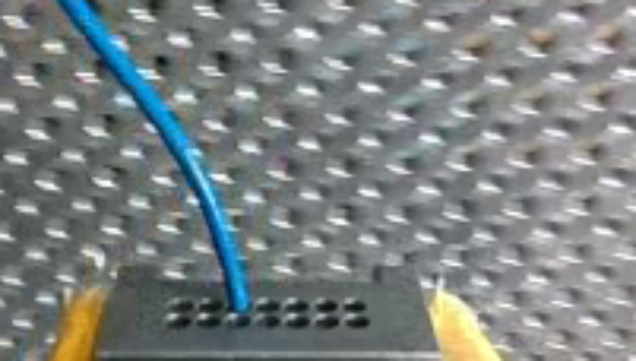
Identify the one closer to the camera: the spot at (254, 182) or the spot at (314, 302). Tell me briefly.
I'd say the spot at (314, 302).
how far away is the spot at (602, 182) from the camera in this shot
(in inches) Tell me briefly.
About 12.9 inches from the camera.
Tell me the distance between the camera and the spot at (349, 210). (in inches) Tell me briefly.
Looks like 13.2 inches.
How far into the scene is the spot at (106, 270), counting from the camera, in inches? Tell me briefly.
Roughly 13.5 inches from the viewpoint.
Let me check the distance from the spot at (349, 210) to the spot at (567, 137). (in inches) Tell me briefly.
The distance is about 3.0 inches.
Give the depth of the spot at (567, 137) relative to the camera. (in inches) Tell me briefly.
12.6 inches.
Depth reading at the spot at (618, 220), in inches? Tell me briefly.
13.2 inches or so.
